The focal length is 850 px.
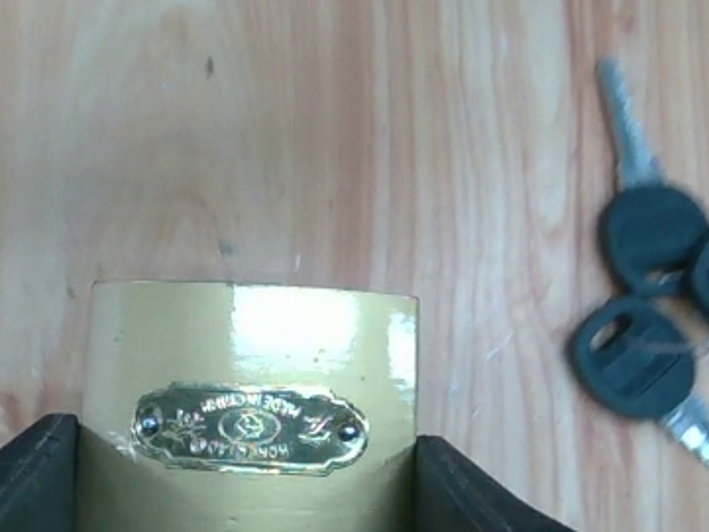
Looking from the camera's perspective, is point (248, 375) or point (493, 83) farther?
point (493, 83)

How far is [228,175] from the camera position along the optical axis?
0.215 m

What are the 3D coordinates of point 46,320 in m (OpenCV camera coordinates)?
(-0.076, 0.013, 0.202)

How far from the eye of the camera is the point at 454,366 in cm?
20.9

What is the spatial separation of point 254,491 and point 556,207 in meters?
0.122

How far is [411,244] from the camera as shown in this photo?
216mm

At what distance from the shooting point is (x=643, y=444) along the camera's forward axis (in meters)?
0.209

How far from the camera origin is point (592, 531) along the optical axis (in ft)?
0.664

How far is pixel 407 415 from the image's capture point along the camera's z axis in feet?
0.461

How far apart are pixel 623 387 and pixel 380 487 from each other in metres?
0.091

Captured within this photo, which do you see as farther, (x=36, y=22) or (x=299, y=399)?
(x=36, y=22)

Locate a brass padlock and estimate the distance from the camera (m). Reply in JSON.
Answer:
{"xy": [250, 421], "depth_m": 0.134}

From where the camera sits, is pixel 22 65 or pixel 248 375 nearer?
pixel 248 375

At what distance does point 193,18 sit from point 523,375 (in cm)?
12.5

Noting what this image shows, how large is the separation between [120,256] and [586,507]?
0.128m

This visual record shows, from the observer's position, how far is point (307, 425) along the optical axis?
0.135 m

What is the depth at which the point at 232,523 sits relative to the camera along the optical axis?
0.423ft

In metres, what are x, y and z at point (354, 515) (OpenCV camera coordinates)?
(0.000, 0.040, 0.133)
